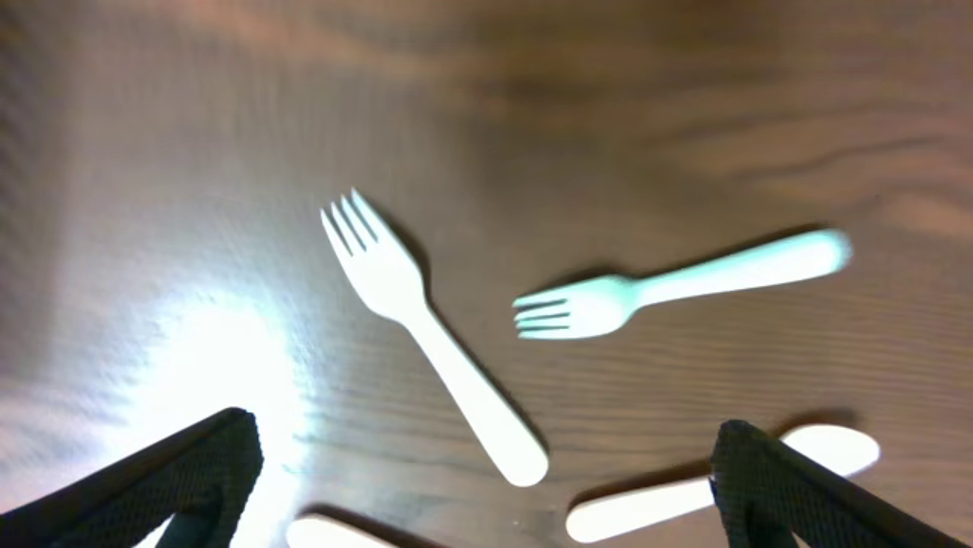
What advance is still needed to bring the fingertips level with the fork at x=376, y=261? I need it in centimetres. A rough figure will do. Answer in a sentence. -> The forward offset of the fork at x=376, y=261 from the gripper's fingertips along the tool axis is 12cm.
Measured only along the gripper's pointing direction, how far away from the fingertips is the spoon at x=839, y=448? I need it in centimetres. A rough figure will do. Answer in a sentence. -> Along where the gripper points, the separation between its tips and the spoon at x=839, y=448 is 13cm.
What lateral offset separates the spoon at x=839, y=448 from the gripper's fingertips? I need it in centimetres. A rough figure will do. Answer in a sentence. -> The left/right gap between the gripper fingers and the spoon at x=839, y=448 measures 19cm right.
You're trying to reach the fork at x=376, y=261. Move left or right? Answer in a sentence. -> From the hand's current position, the fork at x=376, y=261 is to the left.
